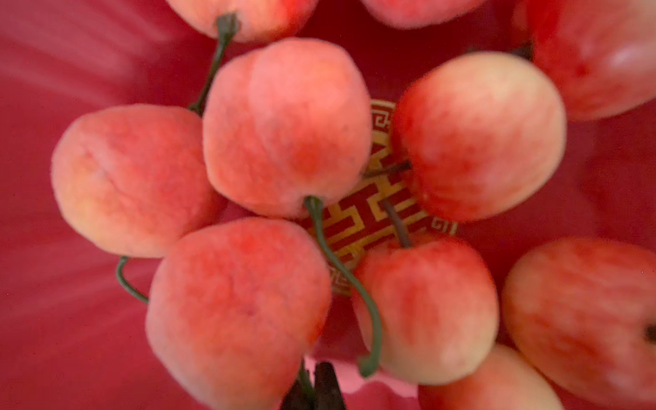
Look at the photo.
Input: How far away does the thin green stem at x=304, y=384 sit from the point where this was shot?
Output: The thin green stem at x=304, y=384 has a depth from the camera of 7.9 cm.
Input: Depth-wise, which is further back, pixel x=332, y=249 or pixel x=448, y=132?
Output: From the camera's viewpoint, the farther of pixel x=332, y=249 and pixel x=448, y=132 is pixel x=332, y=249.
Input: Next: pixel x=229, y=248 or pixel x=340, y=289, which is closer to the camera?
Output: Comparing pixel x=229, y=248 and pixel x=340, y=289, the smaller distance from the camera belongs to pixel x=229, y=248.
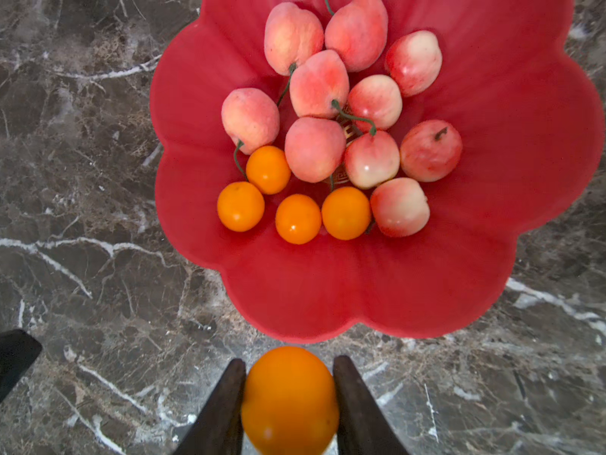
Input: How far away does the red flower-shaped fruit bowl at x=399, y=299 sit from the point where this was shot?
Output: The red flower-shaped fruit bowl at x=399, y=299 has a depth from the camera of 15.0 cm.
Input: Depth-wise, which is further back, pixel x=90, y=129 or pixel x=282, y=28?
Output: From the camera's viewpoint, the farther of pixel x=90, y=129 and pixel x=282, y=28 is pixel x=90, y=129.
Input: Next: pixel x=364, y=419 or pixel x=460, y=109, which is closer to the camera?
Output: Comparing pixel x=364, y=419 and pixel x=460, y=109, the smaller distance from the camera belongs to pixel x=364, y=419.
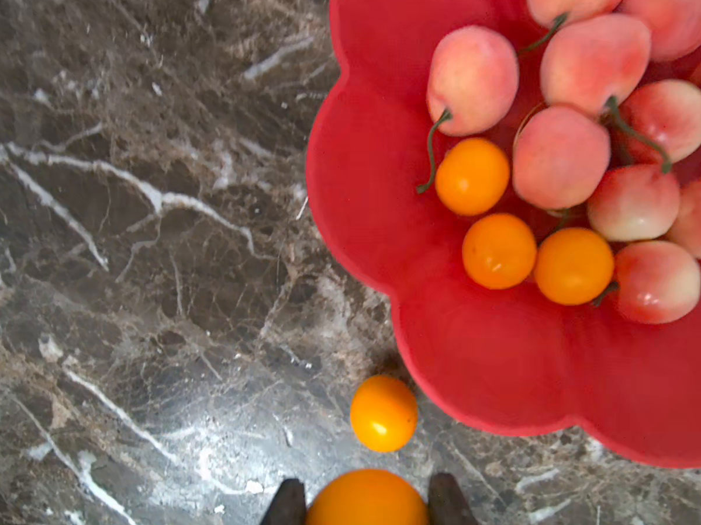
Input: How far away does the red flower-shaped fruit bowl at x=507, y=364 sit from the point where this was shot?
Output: The red flower-shaped fruit bowl at x=507, y=364 has a depth from the camera of 17.0 cm.
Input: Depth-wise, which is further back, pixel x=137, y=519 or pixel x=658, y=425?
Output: From the camera's viewpoint, the farther of pixel x=137, y=519 and pixel x=658, y=425 is pixel x=137, y=519.
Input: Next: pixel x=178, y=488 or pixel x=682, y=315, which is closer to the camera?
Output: Comparing pixel x=178, y=488 and pixel x=682, y=315, the smaller distance from the camera belongs to pixel x=682, y=315.
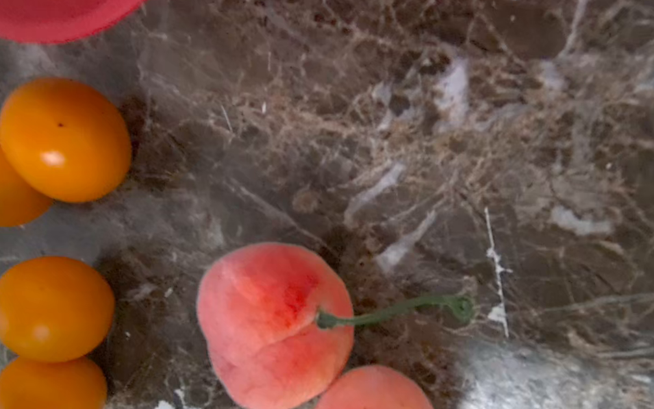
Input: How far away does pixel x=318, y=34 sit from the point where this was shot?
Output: Pixel x=318, y=34 has a depth from the camera of 14.2 cm.
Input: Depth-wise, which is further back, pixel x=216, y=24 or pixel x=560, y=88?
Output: From the camera's viewpoint, the farther of pixel x=216, y=24 and pixel x=560, y=88 is pixel x=216, y=24.
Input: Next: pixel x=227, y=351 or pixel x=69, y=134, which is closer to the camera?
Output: Comparing pixel x=227, y=351 and pixel x=69, y=134, the smaller distance from the camera belongs to pixel x=227, y=351.
